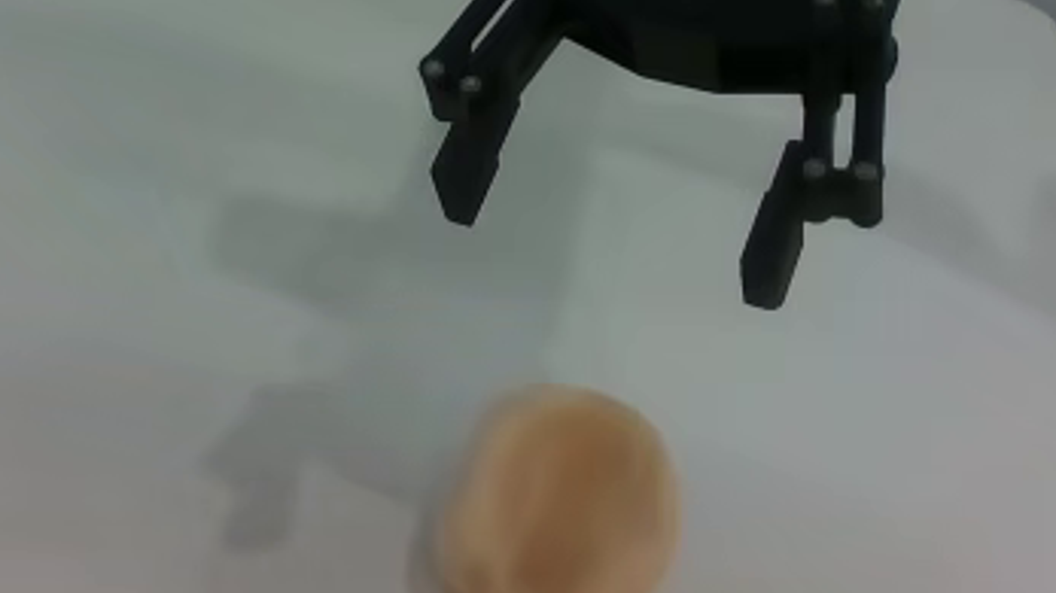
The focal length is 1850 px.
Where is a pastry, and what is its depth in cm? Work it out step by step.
Position in the image: (558, 515)
Opposite edges: (459, 457), (658, 581)
Span in pixels = sqrt((658 - 459)^2 + (581 - 457)^2) = 234 px
Physical span ≈ 5.5 cm
Distance = focal length * physical span / span in pixels = 1850 * 5.5 / 234 = 43.5 cm
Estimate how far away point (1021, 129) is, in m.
0.76
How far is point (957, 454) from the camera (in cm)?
54.3
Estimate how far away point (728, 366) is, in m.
0.56
